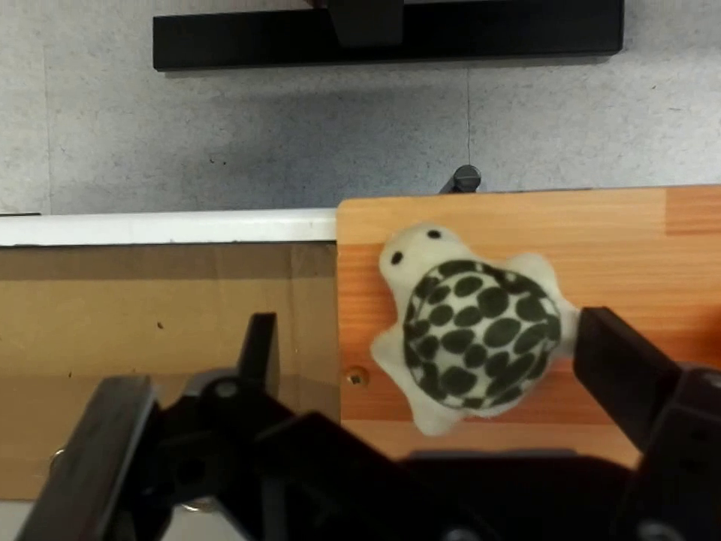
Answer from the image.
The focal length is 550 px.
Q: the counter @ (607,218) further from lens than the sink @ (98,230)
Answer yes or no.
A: no
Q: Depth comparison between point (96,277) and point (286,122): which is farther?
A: point (286,122)
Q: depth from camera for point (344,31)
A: about 650 millimeters
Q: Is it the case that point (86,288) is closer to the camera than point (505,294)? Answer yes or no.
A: no
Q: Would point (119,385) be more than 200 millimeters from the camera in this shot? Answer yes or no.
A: no
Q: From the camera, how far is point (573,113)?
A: about 743 millimeters
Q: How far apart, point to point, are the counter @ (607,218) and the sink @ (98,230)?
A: about 195 millimeters
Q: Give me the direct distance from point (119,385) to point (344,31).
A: about 621 millimeters
